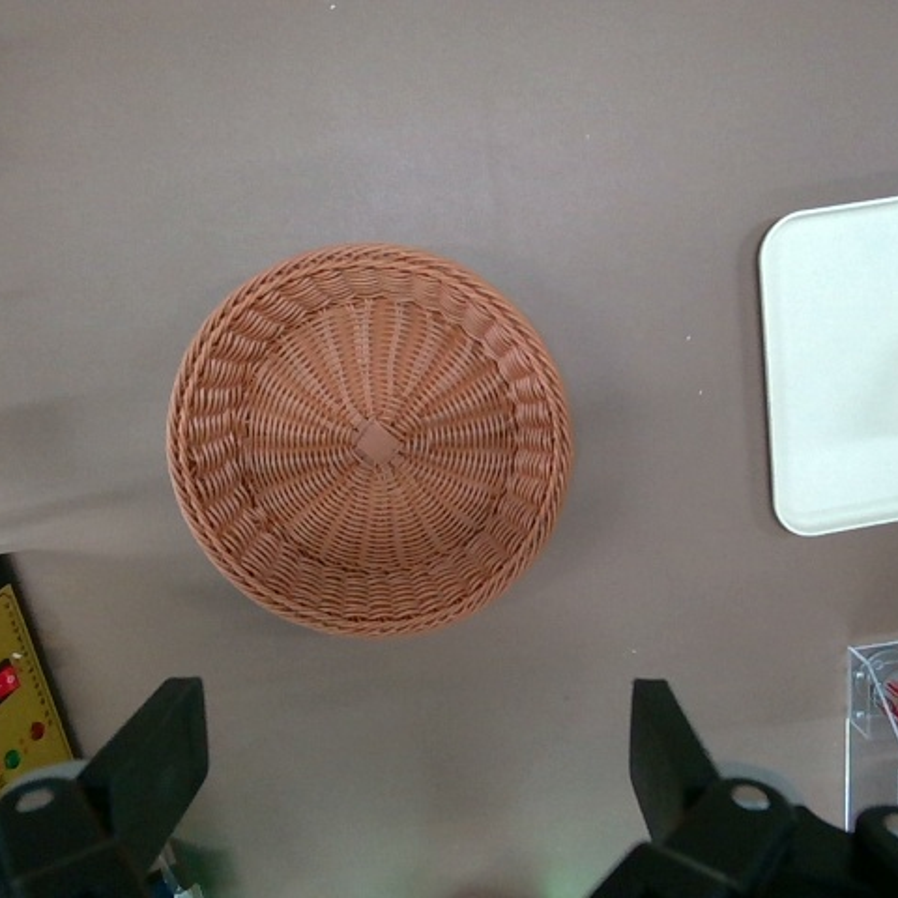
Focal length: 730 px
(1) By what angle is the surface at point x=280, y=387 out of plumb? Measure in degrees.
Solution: 88
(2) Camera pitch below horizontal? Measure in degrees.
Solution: 77
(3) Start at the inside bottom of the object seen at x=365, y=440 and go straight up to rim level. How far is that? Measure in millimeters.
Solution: 45
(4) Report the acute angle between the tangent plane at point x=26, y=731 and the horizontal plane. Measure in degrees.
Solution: 90
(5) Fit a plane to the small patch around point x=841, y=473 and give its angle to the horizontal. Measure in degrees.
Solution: 0
